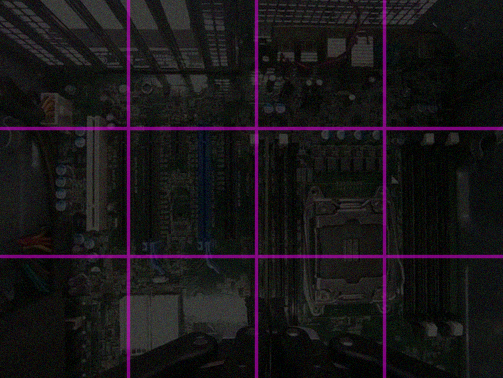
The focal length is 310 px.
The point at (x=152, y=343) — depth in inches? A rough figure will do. Roughly 9 inches.
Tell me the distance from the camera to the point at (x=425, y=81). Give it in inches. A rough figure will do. Roughly 10 inches.
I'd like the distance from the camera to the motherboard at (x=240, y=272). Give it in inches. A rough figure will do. Roughly 10 inches.
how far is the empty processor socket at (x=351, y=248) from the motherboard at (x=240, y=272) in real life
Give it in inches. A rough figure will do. Roughly 4 inches.
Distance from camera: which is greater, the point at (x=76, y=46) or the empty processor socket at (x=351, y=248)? The empty processor socket at (x=351, y=248).
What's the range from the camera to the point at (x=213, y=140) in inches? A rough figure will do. Roughly 10 inches.
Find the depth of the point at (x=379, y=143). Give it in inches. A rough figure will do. Roughly 10 inches.
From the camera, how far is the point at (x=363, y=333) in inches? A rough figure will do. Roughly 10 inches.
